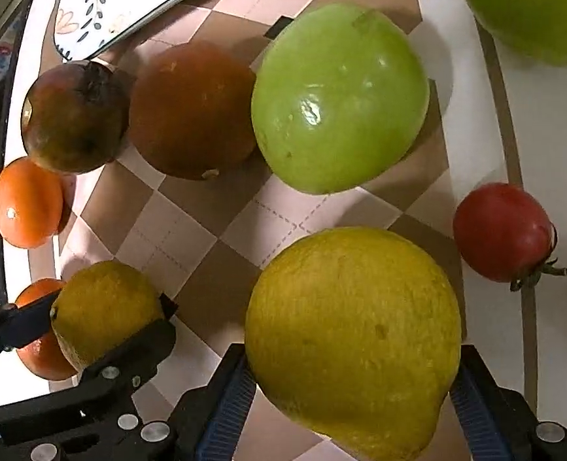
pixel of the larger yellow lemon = (354, 341)
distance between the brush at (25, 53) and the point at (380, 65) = Not in the image.
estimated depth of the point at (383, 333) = 8.5 cm.
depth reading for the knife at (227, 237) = Not in the image.
